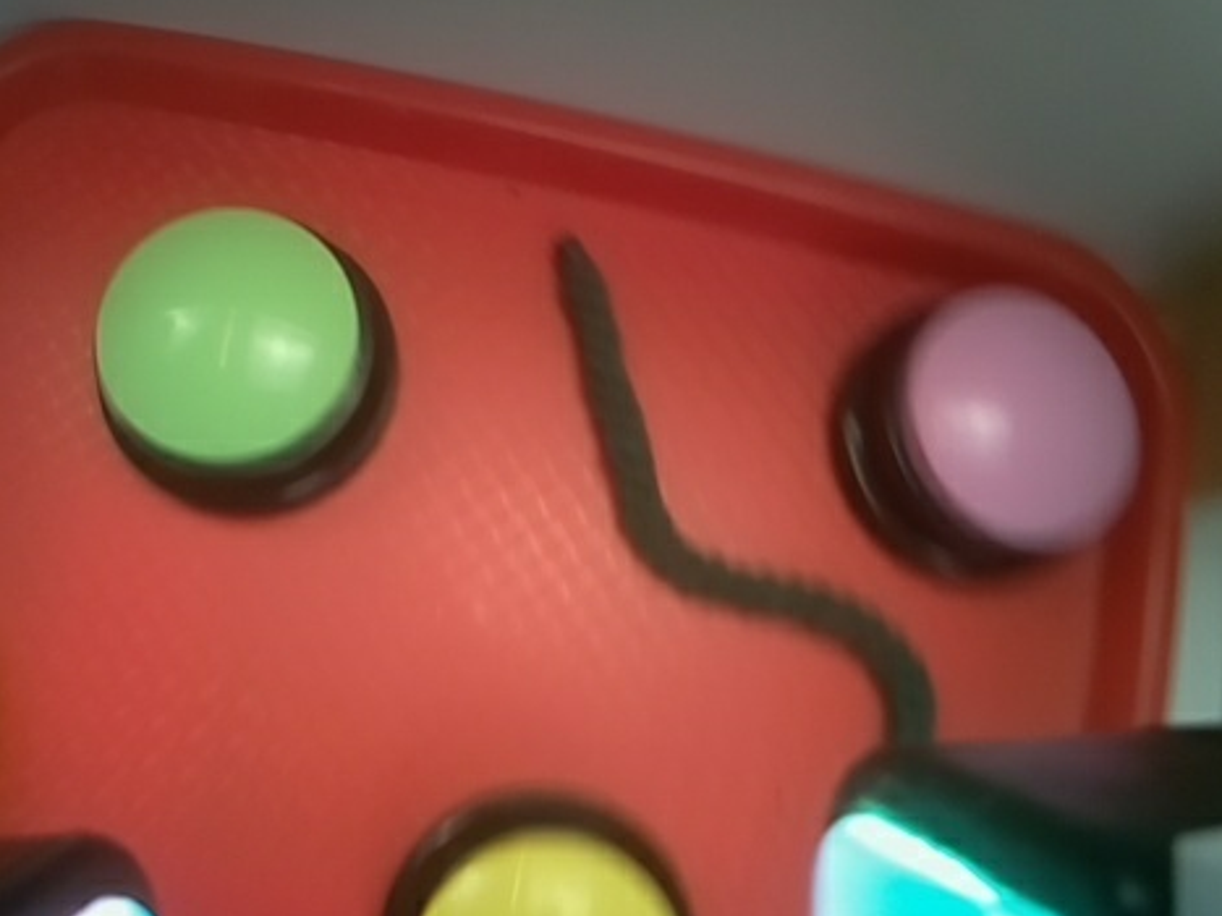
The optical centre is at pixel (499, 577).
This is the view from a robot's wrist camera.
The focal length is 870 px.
Input: Give me the signed offset of the green button from the camera along each of the axes x forward, y right, z down, in cm.
Output: (22.8, -7.3, -6.2)
